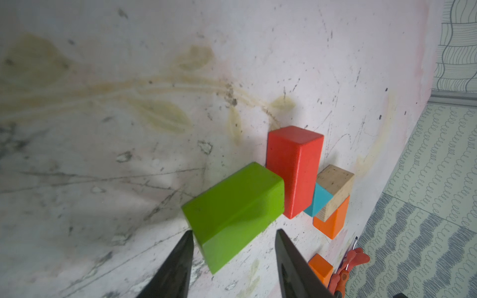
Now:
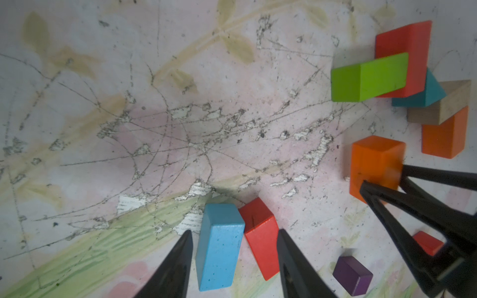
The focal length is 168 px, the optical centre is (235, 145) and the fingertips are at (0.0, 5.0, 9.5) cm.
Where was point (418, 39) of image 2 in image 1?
[306, 159]
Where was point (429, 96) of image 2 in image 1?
[316, 207]
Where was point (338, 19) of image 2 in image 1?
[209, 117]
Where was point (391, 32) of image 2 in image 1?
[283, 137]
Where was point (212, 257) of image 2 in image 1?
out of view
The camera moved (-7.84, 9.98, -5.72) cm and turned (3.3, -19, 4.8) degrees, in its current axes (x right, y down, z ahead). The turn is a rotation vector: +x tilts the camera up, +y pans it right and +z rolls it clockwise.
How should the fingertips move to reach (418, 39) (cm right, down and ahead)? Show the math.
Same point in image 1: (306, 159)
Lens distortion: small
Corrected for the turn = (306, 159) rotated by (-3.3, 19, -4.8) degrees = (388, 163)
Disparity in y = 163 - 39 = 124 px
Pixels from centre = 163 - 145 = 18 px
Depth = (focal length × move down - pixels from centre × move ahead) / disparity = (168 × 9.98 - 18 × (-5.72)) / 124 = (1676.64 - (-102.96)) / 124 = 1779.6 / 124 = 14.4 cm
Right of the camera ≈ 15.8 cm
Down from the camera ≈ -8.5 cm
From the fingertips = (right, down, depth) - fingertips = (15.8, -8.5, 14.4) - (0.0, 5.0, 9.5) = (15.8, -13.5, 4.9) cm
If I closed now, would that point be between the fingertips? no
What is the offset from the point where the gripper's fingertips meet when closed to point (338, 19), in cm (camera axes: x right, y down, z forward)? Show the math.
Same point in image 1: (209, 117)
Lens distortion: small
Corrected for the turn = (209, 117) rotated by (-3.3, 19, -4.8) degrees = (263, 127)
Disparity in y = 127 - 19 = 108 px
Pixels from centre = 127 - 145 = -18 px
Depth = (focal length × move down - pixels from centre × move ahead) / disparity = (168 × 9.98 - (-18) × (-5.72)) / 108 = (1676.64 - 102.96) / 108 = 1573.68 / 108 = 14.6 cm
Right of the camera ≈ 9.0 cm
Down from the camera ≈ -10.3 cm
From the fingertips = (right, down, depth) - fingertips = (9.0, -10.3, 14.6) - (0.0, 5.0, 9.5) = (9.0, -15.3, 5.1) cm
If I closed now, would that point be between the fingertips? no
